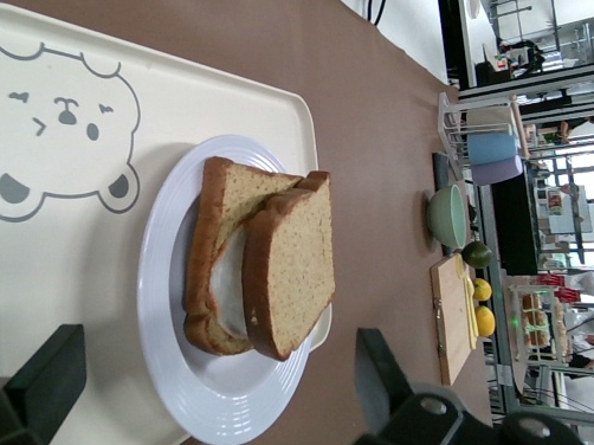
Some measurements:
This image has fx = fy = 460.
**Can you tell how far the round white plate seen at (225, 399) is from the camera? Tell me briefly.**
32.3 cm from the camera.

**Does the bread seen at (288, 263) lie left or right of the jaws? Tell me briefly.**
From what I can see, right.

**From the fingertips, how far forward (along the gripper axis) is the bread seen at (288, 263)? Tell me briefly.**
Close to 14.9 cm.

**Tool frame: the round white plate seen at (225, 399)'s up/down offset from the tool axis? Tell me briefly.**
10.7 cm down in the wrist view.

